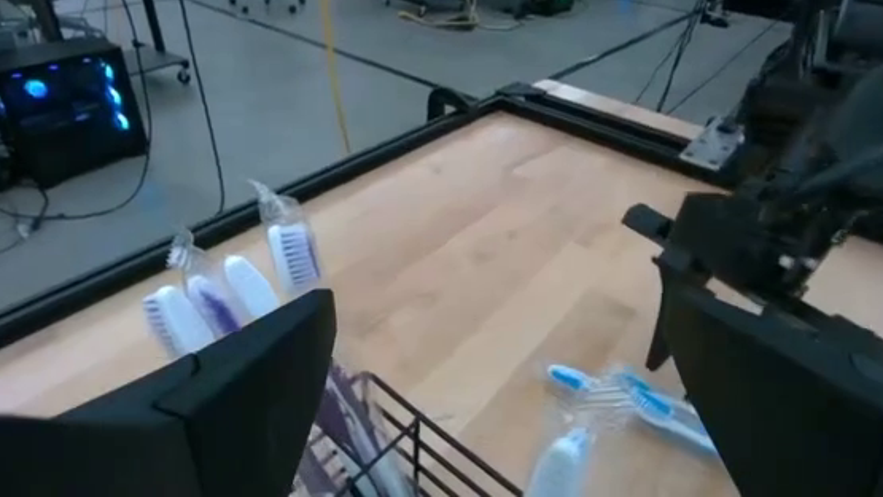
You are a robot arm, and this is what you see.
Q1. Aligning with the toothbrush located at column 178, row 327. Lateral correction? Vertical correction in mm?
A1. Left by 105 mm, down by 42 mm

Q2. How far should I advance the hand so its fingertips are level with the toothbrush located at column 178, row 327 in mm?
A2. 58 mm

